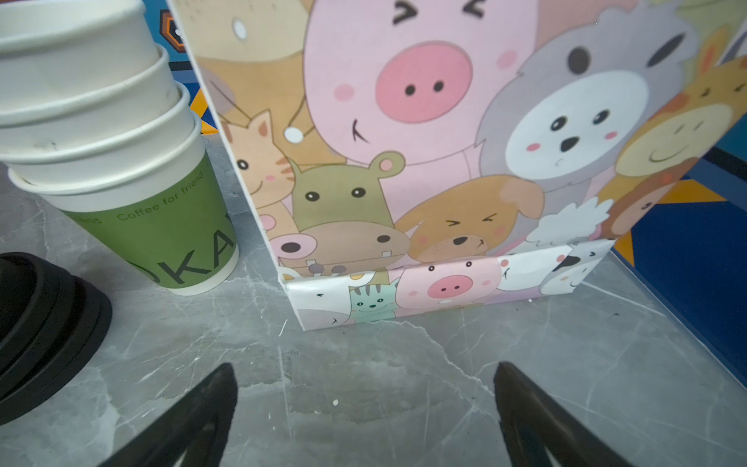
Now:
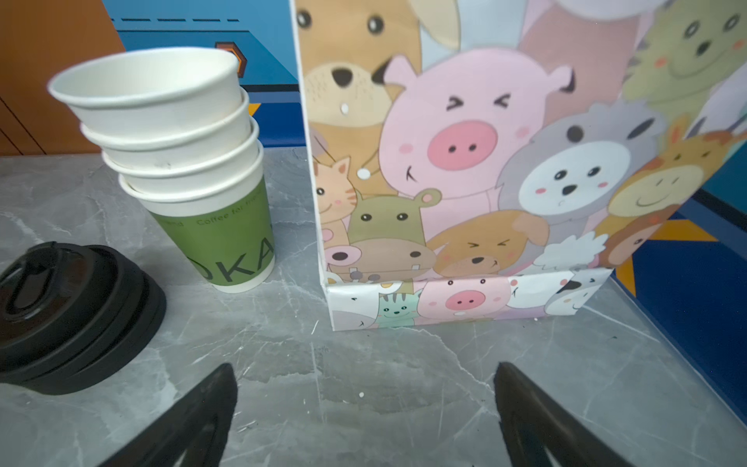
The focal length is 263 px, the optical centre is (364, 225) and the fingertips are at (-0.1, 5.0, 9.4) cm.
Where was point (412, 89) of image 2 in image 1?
out of view
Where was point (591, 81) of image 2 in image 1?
out of view
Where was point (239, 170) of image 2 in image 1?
[162, 149]
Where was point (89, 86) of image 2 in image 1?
out of view
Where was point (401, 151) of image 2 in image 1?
[338, 96]
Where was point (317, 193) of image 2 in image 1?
[239, 168]
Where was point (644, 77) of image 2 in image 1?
out of view
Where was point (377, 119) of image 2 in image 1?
[293, 46]
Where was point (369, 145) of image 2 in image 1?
[290, 91]
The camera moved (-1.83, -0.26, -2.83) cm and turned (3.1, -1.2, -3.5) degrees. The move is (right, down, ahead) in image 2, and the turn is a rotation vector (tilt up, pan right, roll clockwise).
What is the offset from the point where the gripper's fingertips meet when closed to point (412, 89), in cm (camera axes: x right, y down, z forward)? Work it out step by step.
In image 1: out of view, so can't triangulate
Depth ≈ 8.9 cm
Right of the camera ≈ 1.6 cm
Down from the camera ≈ -4.3 cm
From the fingertips = (right, down, depth) − fingertips = (1.6, -4.3, 8.9) − (-0.1, 5.0, 9.4) = (1.7, -9.3, -0.5) cm
Would closing now pinch that exact spot? no
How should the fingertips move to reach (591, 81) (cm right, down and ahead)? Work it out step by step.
In image 1: out of view, so can't triangulate
Depth ≈ 9.3 cm
Right of the camera ≈ 8.1 cm
Down from the camera ≈ -4.8 cm
From the fingertips = (right, down, depth) − fingertips = (8.1, -4.8, 9.3) − (-0.1, 5.0, 9.4) = (8.2, -9.8, -0.1) cm
Would closing now pinch that exact spot? no
